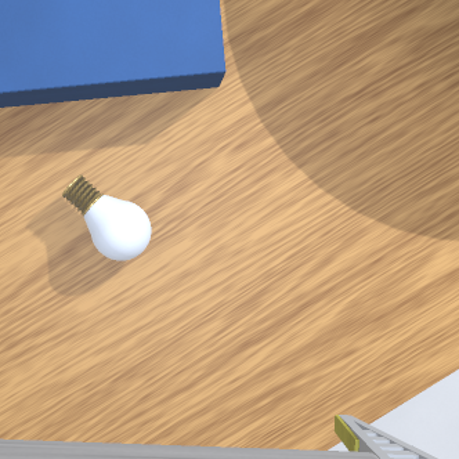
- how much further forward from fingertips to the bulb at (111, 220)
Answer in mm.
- 78 millimetres
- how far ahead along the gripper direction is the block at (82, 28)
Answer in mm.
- 72 millimetres
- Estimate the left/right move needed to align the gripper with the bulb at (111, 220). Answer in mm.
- left 19 millimetres
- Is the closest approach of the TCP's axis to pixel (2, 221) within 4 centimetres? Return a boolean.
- false
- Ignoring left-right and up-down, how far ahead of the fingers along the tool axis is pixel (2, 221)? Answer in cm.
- 10.0 centimetres
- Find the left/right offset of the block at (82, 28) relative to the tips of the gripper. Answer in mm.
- left 29 millimetres
